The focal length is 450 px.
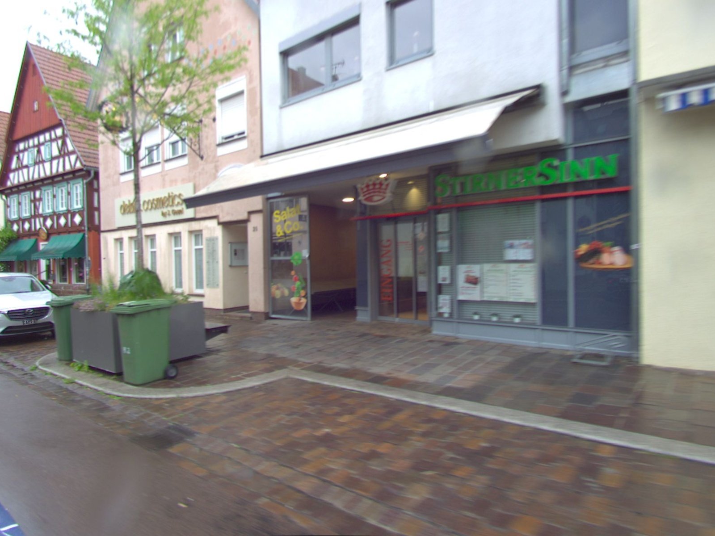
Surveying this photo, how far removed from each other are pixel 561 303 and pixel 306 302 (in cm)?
563

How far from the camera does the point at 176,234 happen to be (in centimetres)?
1365

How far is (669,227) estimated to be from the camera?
5.76 m

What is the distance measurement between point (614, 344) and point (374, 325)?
443 cm

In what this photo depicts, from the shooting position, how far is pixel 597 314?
21.7ft

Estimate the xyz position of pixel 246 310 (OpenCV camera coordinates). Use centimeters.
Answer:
(-318, 119, 1257)

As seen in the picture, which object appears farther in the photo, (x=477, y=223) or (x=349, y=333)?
(x=349, y=333)

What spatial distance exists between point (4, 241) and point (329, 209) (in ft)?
68.1

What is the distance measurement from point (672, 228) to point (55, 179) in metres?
24.2

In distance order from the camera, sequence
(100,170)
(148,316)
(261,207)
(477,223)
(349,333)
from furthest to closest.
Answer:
(100,170) > (261,207) > (349,333) > (477,223) > (148,316)

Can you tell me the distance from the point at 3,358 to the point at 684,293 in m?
10.9

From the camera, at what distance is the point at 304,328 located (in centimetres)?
927

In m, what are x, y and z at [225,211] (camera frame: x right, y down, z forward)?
(-3.62, -1.51, 11.91)

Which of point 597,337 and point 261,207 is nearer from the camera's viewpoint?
point 597,337

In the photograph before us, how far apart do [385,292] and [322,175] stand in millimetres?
4217

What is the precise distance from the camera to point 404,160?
5.43 meters

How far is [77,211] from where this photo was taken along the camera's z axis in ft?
65.0

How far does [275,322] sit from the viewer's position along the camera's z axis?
35.0ft

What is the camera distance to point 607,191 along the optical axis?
6497 mm

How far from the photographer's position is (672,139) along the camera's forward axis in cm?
571

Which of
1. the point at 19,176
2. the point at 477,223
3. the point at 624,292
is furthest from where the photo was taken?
the point at 19,176

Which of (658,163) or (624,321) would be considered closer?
(658,163)

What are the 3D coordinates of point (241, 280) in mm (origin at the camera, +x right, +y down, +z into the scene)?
(-3367, 346, 12644)
